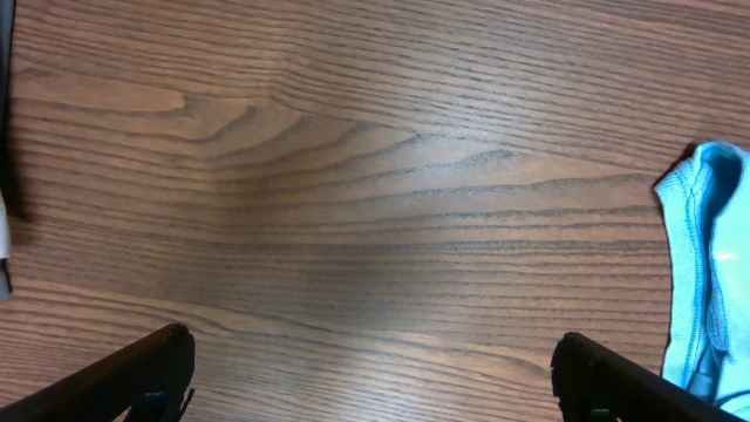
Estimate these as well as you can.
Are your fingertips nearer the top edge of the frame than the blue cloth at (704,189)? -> no
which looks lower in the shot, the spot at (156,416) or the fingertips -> the spot at (156,416)
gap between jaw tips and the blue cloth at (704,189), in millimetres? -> 232
